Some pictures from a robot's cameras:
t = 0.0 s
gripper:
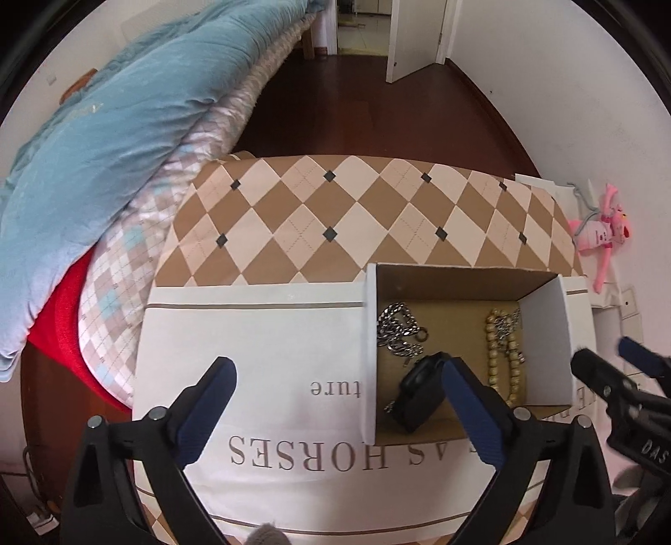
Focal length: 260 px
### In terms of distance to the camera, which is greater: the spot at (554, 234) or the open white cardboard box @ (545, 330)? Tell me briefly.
Probably the spot at (554, 234).

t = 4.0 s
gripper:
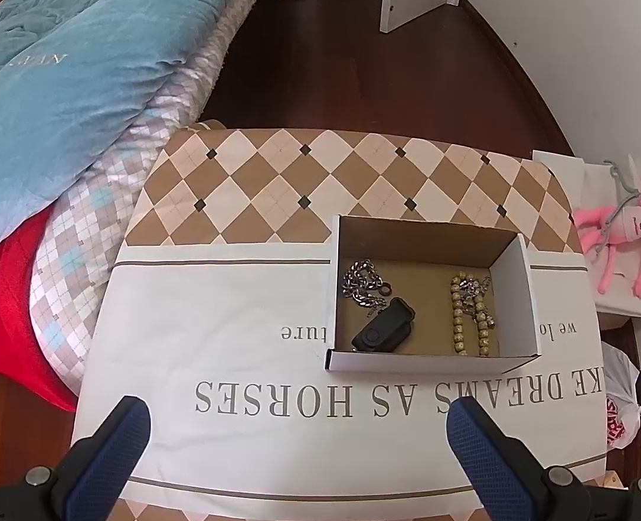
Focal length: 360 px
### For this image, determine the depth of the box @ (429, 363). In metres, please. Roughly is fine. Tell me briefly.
Somewhere near 0.27 m.

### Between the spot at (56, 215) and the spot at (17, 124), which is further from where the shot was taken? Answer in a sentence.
It would be the spot at (56, 215).

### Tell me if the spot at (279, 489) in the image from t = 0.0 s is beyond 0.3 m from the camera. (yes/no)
no

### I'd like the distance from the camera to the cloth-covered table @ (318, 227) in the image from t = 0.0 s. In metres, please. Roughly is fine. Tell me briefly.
0.27 m, roughly.

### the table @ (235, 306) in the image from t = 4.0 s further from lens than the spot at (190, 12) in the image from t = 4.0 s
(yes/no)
no

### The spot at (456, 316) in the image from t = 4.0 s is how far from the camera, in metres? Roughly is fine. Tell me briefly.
Maybe 0.33 m.

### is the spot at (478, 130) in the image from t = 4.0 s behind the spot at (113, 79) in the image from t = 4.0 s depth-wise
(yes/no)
yes

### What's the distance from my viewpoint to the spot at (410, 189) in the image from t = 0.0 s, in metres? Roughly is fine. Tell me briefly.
0.28 m, roughly.

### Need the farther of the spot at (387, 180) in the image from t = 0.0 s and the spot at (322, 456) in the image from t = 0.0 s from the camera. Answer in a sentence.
The spot at (387, 180) in the image from t = 0.0 s is more distant.

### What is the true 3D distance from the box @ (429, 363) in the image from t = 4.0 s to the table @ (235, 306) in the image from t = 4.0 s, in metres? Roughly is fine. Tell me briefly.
Somewhere around 0.19 m.

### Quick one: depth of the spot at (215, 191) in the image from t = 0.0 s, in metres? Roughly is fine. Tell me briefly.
Roughly 0.29 m from the viewpoint.

